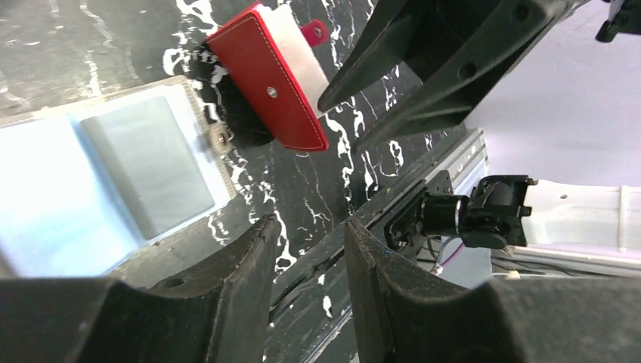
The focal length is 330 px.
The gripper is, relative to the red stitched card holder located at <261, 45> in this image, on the right.
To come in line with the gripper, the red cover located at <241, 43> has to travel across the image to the right.
